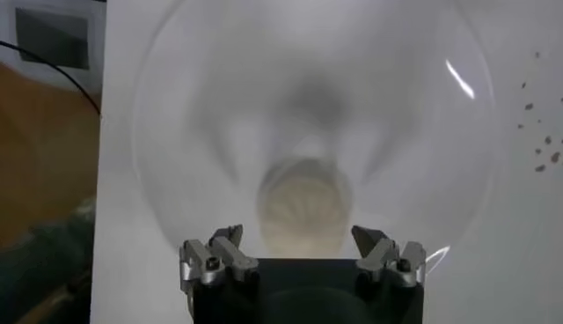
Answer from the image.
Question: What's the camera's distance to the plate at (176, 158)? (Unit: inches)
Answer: ~9.8 inches

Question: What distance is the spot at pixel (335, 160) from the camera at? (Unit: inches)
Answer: ~10.7 inches

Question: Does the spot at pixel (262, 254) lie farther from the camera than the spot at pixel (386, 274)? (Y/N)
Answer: Y

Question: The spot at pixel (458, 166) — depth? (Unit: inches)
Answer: ~10.9 inches

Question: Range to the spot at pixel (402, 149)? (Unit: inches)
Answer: ~10.8 inches

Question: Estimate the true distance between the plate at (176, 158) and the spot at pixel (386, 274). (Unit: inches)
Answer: ~7.4 inches

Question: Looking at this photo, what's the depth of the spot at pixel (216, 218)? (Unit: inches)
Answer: ~10.5 inches

